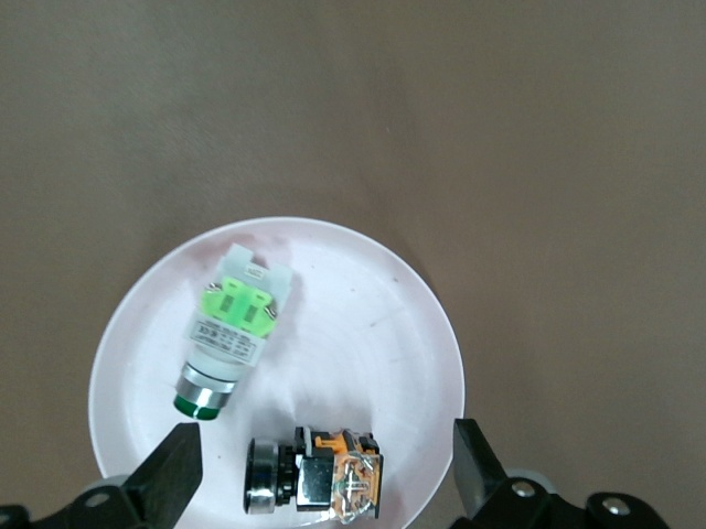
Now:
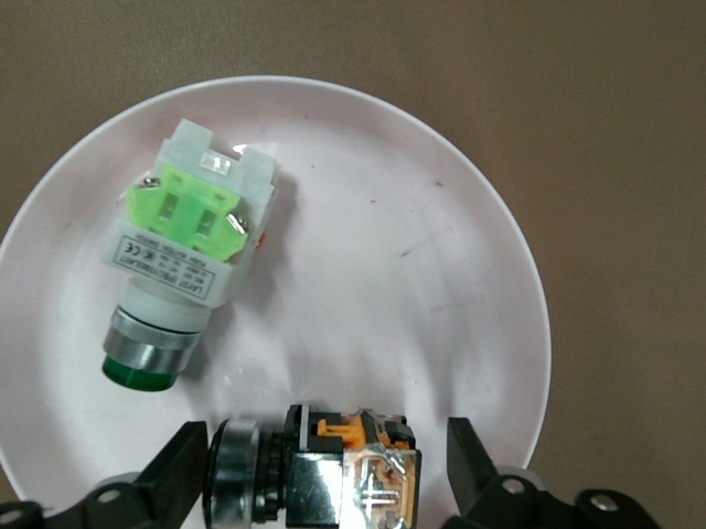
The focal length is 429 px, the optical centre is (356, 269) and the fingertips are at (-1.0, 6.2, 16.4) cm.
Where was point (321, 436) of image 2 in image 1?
[318, 447]
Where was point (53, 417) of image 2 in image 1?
[128, 438]
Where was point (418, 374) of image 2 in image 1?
[381, 404]
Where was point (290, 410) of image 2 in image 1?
[296, 430]
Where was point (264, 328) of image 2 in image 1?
[277, 374]
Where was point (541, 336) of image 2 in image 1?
[459, 380]
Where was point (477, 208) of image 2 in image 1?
[419, 298]
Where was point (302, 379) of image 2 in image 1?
[302, 409]
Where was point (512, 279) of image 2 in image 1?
[441, 343]
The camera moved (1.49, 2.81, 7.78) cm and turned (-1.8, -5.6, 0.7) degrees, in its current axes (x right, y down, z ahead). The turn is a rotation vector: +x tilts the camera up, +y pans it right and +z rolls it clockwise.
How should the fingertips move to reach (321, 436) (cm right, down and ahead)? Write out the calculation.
Same point in image 1: (318, 447)
Lens distortion: small
Corrected for the turn = (318, 447) rotated by (1.8, 5.6, -0.7) degrees = (362, 431)
Parallax in x = 362 - 321 = 41 px
Pixels from centre = 362 - 356 = 6 px
Depth = (focal length * move right - pixels from centre * move ahead) / parallax = (429 * 1.49 - 6 * 7.78) / 41 = (639.21 - 46.68) / 41 = 592.53 / 41 = 14.5 cm
Right of the camera = (x - centre x) * depth / focal length = (321 - 356) * 14.5 / 429 = -1.2 cm
Down from the camera = (y - centre y) * depth / focal length = (436 - 269) * 14.5 / 429 = 5.6 cm
From the fingertips = (right, down, depth) - fingertips = (-1.2, 5.6, 14.5) - (-1.0, 6.2, 16.4) = (-0.2, -0.6, -1.9) cm
Between the fingers? yes
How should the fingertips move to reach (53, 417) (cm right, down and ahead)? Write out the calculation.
Same point in image 1: (128, 438)
Lens distortion: small
Corrected for the turn = (128, 438) rotated by (1.8, 5.6, -0.7) degrees = (183, 418)
Parallax in x = 183 - 53 = 130 px
Pixels from centre = 183 - 356 = -173 px
Depth = (focal length * move right - pixels from centre * move ahead) / parallax = (429 * 1.49 - (-173) * 7.78) / 130 = (639.21 - (-1345.94)) / 130 = 1985.15 / 130 = 15.3 cm
Right of the camera = (x - centre x) * depth / focal length = (53 - 356) * 15.3 / 429 = -10.8 cm
Down from the camera = (y - centre y) * depth / focal length = (417 - 269) * 15.3 / 429 = 5.3 cm
From the fingertips = (right, down, depth) - fingertips = (-10.8, 5.3, 15.3) - (-1.0, 6.2, 16.4) = (-9.8, -0.9, -1.1) cm
Between the fingers? no
